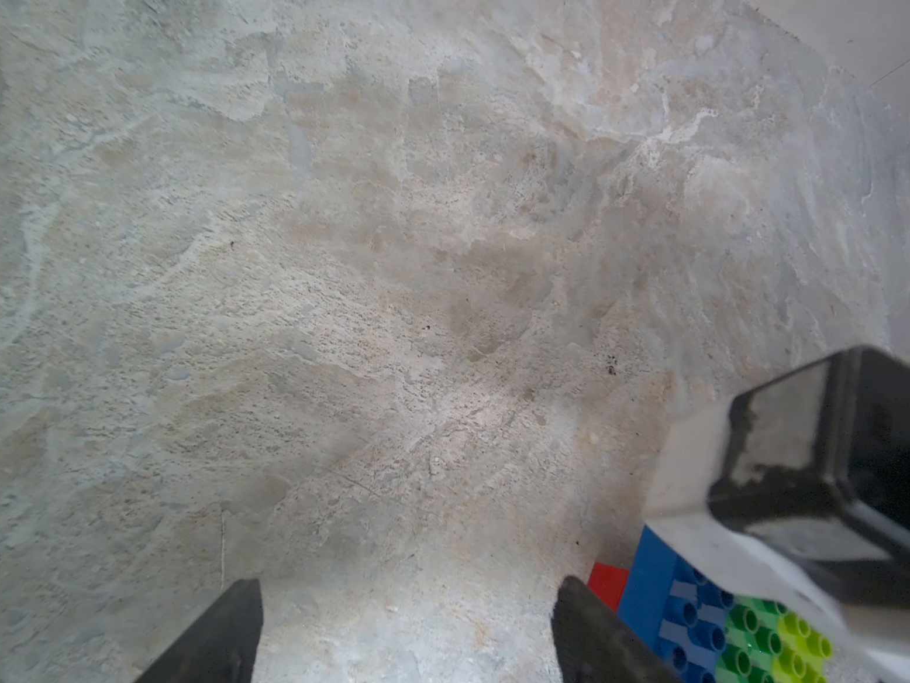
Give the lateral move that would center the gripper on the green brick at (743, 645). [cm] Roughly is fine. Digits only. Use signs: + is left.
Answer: -12
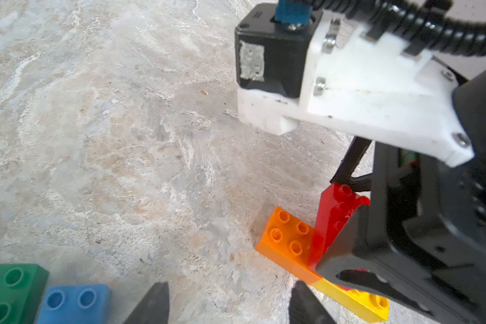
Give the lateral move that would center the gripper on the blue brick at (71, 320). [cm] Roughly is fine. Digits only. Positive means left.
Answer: 9
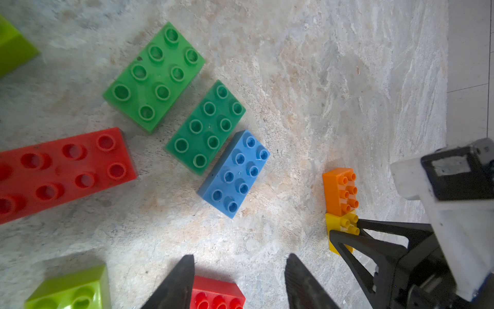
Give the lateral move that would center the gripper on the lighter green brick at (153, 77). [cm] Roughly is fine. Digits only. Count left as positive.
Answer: 5
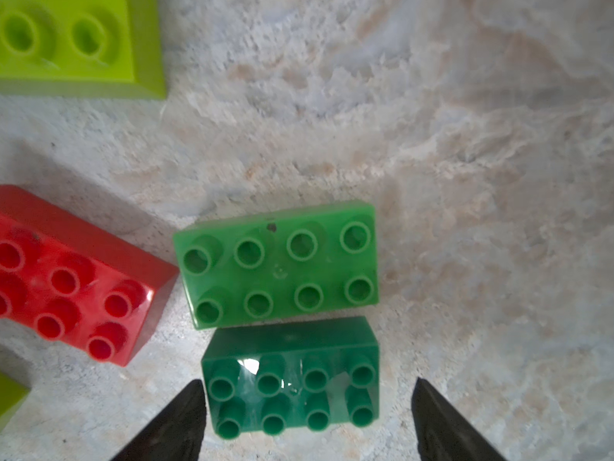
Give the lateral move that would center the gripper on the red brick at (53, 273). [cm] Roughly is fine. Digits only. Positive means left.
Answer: 8
